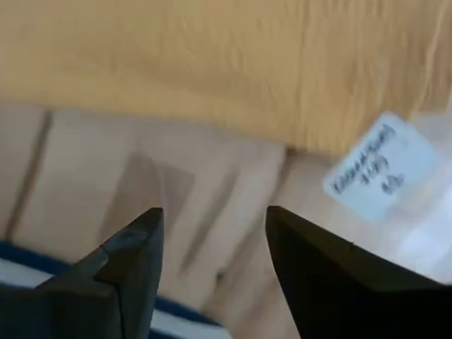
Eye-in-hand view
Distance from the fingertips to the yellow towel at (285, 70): 4.2 inches.
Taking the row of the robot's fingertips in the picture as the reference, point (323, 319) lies below it.
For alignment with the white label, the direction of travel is right.
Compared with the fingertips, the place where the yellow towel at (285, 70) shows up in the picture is higher.
